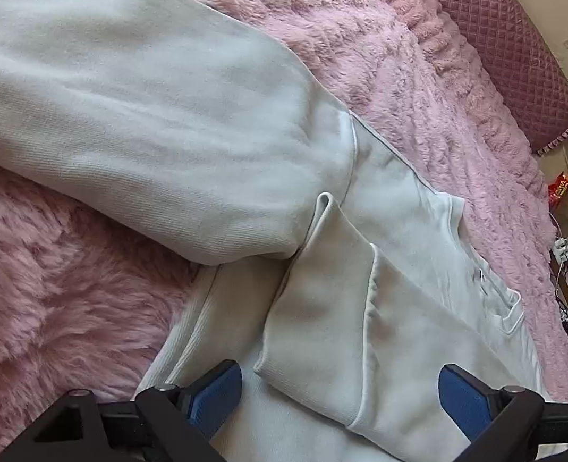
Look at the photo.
please estimate depth for pixel [33, 170]
Measure in inches.
Answer:
4.4 in
depth check: pixel [518, 210] beyond pixel [17, 198]? Reply YES or NO.
Answer:
YES
How far do you reckon pixel [484, 173] is from pixel [33, 170]? Measure in inches.
Answer:
34.1 in
At what distance from the camera does pixel [249, 36] appear? Measure in inches.
Answer:
10.2 in
depth from camera for pixel [484, 173]
Measure in inches.
Answer:
31.2 in
How far do you reckon pixel [451, 296] is from pixel [249, 36]? Measure in inches.
Answer:
10.4 in
